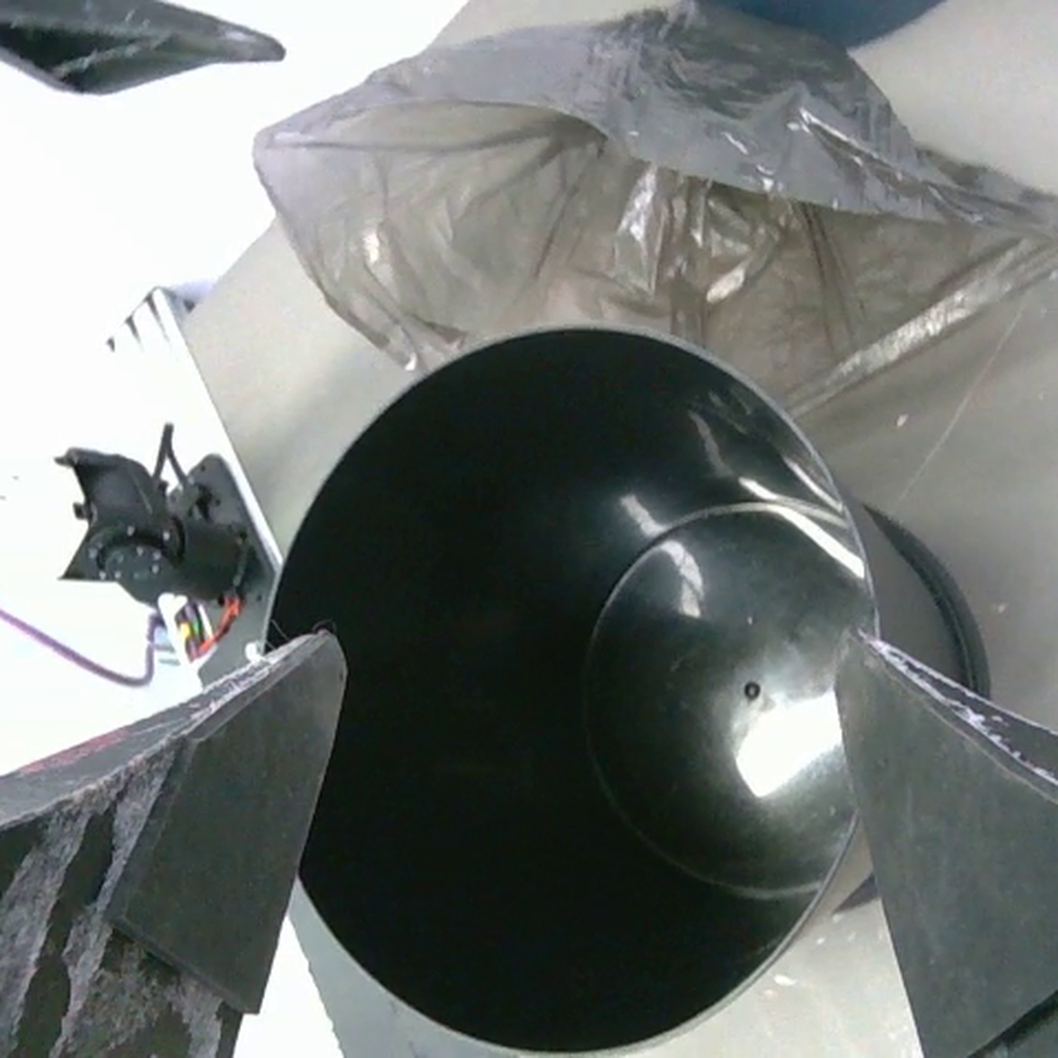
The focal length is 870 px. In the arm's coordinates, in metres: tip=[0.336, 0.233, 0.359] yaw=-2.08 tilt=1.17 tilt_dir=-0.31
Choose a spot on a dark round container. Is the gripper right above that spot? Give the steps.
Dark round container: pixel (591, 574)
Where the gripper would land: (870, 724)
Gap right in the picture ≈ -0.139 m
Gap up in the picture ≈ 0.083 m
Picture right, in the arm's axes = (cos(yaw), sin(yaw)) = (cos(-2.08), sin(-2.08)) = (-0.487, -0.873)
Picture up, in the arm's axes = (-sin(yaw), cos(yaw)) = (0.873, -0.487)
Move = gap right × picture right + gap up × picture up = -0.139 × (-0.487, -0.873) + 0.083 × (0.873, -0.487) = (0.140, 0.081) m
Target = tip + move = (0.336, 0.233) + (0.140, 0.081) = (0.476, 0.314) m
Distance to move = √(0.140² + 0.081²) = 0.162 m
Lined up (within 0.02 m)? 0.162 ≥ 0.02, so no
